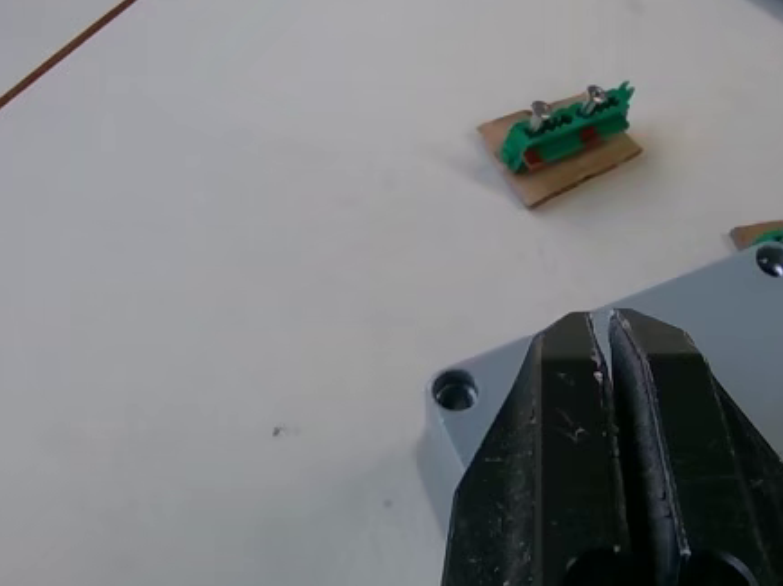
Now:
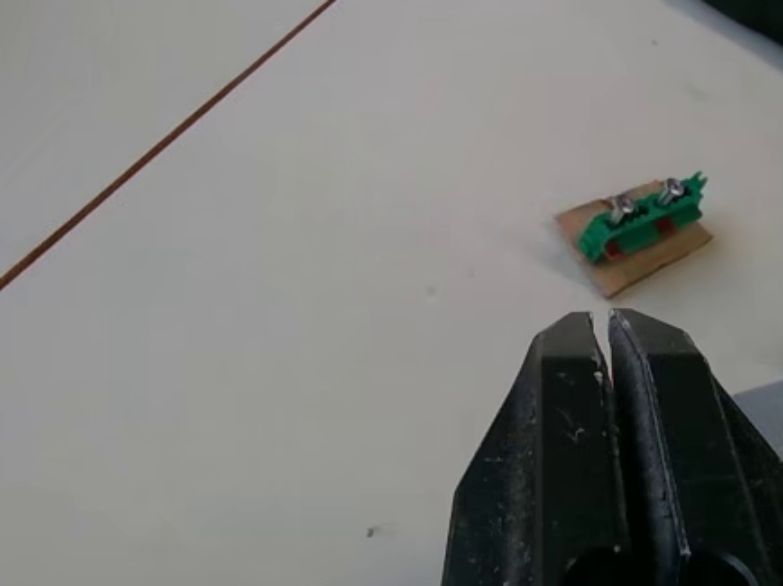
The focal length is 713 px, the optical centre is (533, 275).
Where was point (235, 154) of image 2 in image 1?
[142, 63]
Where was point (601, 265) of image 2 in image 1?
[522, 175]
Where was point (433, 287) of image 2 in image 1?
[348, 196]
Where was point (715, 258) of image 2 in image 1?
[643, 170]
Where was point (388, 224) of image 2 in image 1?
[303, 134]
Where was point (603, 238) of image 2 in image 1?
[522, 147]
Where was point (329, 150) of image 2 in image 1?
[242, 60]
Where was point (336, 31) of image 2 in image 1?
out of view
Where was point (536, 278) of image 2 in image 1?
[456, 188]
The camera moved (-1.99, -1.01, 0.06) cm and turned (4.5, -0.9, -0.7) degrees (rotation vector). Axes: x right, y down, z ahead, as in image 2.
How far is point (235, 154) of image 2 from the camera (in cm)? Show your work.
In image 1: (142, 63)
Lens distortion: small
With the camera's turn undone = (142, 63) rotated by (-4.5, 0.9, 0.7) degrees = (166, 120)
Shift in x = 166 - 235 = -69 px
Pixels from centre = 166 - 533 = -367 px
Depth = (focal length × move right - pixels from centre × move ahead) / shift = (713 × (-1.99) - (-367) × 0.06) / (-69) = (-1418.87 - (-22.02)) / (-69) = -1396.85 / (-69) = 20.2 cm
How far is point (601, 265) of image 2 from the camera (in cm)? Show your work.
In image 1: (522, 175)
Lens distortion: small
With the camera's turn undone = (522, 175) rotated by (-4.5, 0.9, 0.7) degrees = (534, 232)
Shift in x = 534 - 601 = -67 px
Pixels from centre = 534 - 533 = 1 px
Depth = (focal length × move right - pixels from centre × move ahead) / shift = (713 × (-1.99) - 1 × 0.06) / (-67) = (-1418.87 - 0.06) / (-67) = -1418.93 / (-67) = 21.2 cm
